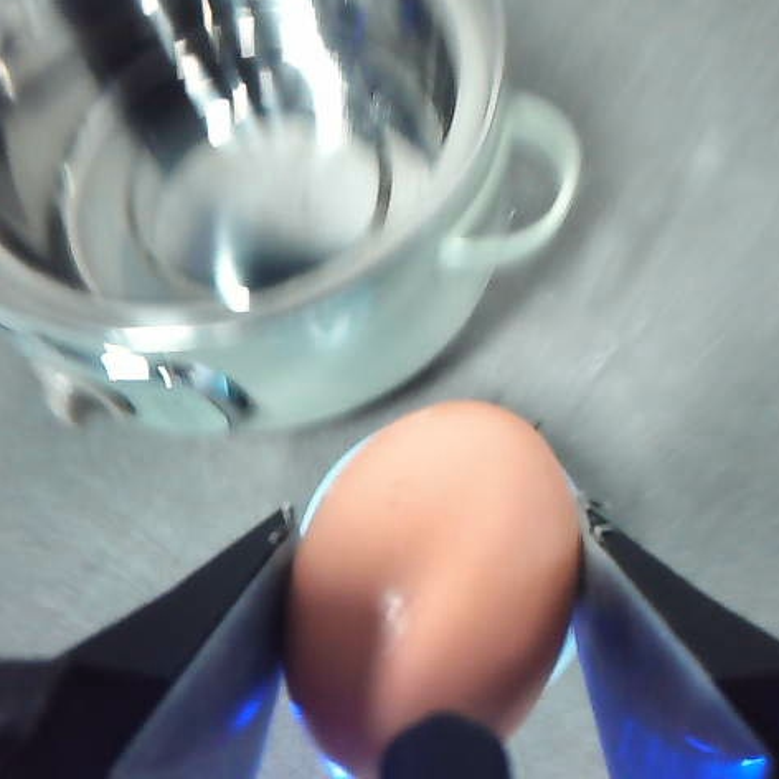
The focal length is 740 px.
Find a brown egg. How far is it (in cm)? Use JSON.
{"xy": [441, 555], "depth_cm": 10.2}
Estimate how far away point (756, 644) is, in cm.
8.6
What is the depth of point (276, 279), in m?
0.364
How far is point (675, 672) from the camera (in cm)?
9.0
